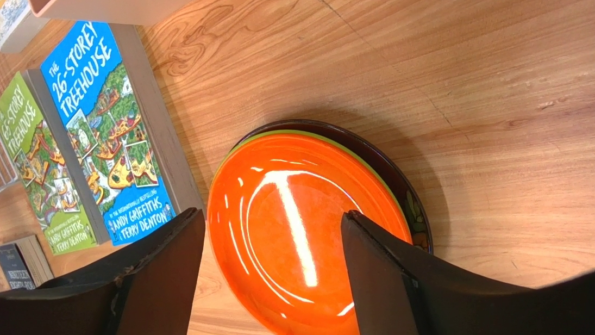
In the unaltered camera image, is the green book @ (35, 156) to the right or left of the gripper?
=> left
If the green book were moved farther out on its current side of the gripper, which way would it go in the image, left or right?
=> left
